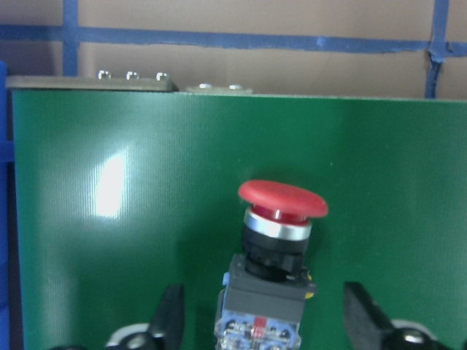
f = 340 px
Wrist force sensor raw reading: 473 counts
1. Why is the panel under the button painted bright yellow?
The panel isn't yellow; it is green.
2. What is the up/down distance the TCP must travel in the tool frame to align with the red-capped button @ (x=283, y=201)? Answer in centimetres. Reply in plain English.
The TCP, moving up or down in the tool frame to center on the red-capped button @ (x=283, y=201), needs to go 5 centimetres up.
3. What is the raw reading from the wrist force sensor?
473 counts
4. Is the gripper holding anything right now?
No, the gripper doesn't appear to be holding anything.
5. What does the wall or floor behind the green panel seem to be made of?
It seems to be made of beige tiles with blue lines between them.
